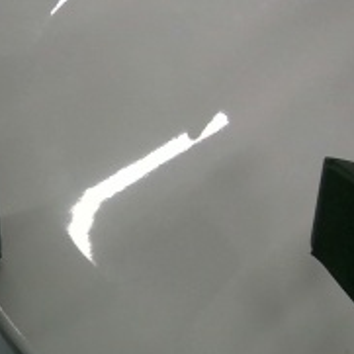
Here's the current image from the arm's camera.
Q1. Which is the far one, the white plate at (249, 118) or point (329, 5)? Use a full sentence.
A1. Between the white plate at (249, 118) and point (329, 5), the greater distance from the camera belongs to point (329, 5).

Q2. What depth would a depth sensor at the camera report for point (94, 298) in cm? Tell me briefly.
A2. The range from the camera to point (94, 298) is 9.8 centimetres.

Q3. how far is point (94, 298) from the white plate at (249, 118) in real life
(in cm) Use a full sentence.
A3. The distance separating the white plate at (249, 118) and point (94, 298) is roughly 8.1 centimetres.

